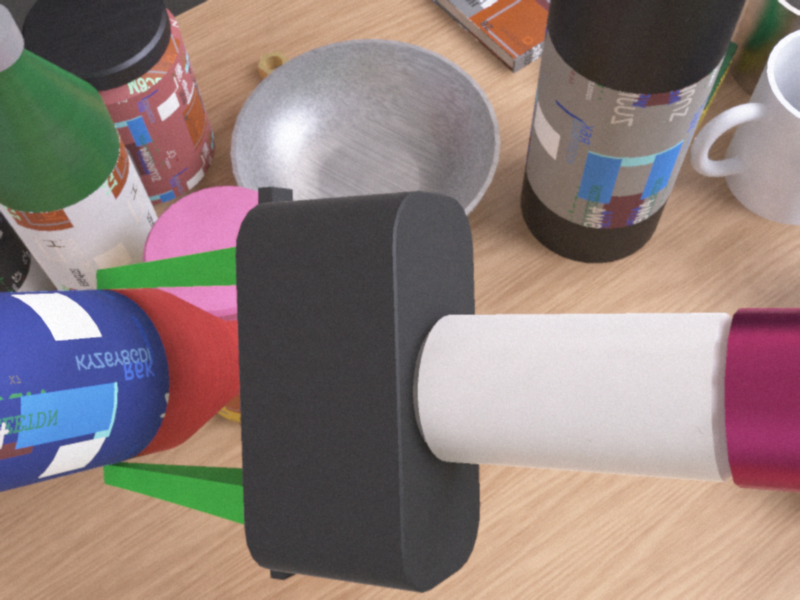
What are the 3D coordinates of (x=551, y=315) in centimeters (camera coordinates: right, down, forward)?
(3.9, 0.4, 24.1)

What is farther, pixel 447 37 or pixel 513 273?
pixel 447 37

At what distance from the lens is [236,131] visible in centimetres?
56.9

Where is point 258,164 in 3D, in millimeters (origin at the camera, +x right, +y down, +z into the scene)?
(-89, -85, 584)

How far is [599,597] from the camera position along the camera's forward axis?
47.6 centimetres

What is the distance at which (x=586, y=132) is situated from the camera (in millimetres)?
469

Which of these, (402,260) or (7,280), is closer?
(402,260)

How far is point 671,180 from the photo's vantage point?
51.9 cm

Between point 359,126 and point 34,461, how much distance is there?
0.397 metres

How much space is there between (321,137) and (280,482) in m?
0.393

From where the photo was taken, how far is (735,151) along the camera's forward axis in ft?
1.893

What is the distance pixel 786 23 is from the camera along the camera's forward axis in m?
0.569

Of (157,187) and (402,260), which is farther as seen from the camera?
(157,187)

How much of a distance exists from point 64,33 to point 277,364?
1.099 feet

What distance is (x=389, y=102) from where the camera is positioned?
619 millimetres

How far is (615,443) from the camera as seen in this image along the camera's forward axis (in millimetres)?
218

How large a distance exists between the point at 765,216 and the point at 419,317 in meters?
0.405
